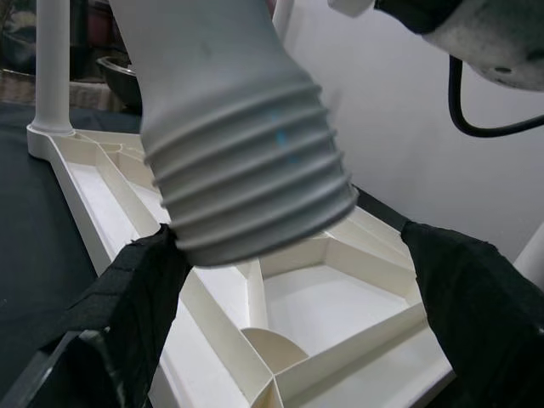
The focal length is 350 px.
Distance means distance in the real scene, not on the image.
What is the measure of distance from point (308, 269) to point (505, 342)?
1.010ft

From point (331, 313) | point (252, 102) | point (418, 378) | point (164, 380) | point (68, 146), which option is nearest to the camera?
point (252, 102)

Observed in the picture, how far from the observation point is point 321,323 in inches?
11.58

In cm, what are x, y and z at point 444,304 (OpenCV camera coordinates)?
(4.0, 2.4, 8.4)

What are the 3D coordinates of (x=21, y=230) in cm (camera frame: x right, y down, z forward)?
(-22.6, 2.1, 30.6)

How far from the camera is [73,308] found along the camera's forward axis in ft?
0.21

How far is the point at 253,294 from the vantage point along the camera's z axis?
28.3cm

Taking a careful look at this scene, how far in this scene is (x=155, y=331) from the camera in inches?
3.08

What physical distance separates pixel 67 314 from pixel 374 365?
9.27 inches

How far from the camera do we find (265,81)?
3.12 inches

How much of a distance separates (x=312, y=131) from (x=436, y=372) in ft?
0.83

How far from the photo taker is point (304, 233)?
8.3cm

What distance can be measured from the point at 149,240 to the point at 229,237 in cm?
1.9

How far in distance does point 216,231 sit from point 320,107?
0.04 meters

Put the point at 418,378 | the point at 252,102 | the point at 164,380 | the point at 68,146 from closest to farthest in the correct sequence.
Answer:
the point at 252,102
the point at 164,380
the point at 418,378
the point at 68,146

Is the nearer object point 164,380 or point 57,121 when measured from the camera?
point 164,380

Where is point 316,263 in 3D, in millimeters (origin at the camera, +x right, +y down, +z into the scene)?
(43, 62, 377)

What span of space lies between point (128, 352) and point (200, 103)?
54 mm

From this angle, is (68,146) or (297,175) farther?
(68,146)

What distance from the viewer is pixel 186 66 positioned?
0.265 ft

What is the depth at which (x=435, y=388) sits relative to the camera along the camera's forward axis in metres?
0.24

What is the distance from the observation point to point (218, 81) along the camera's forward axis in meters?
0.08
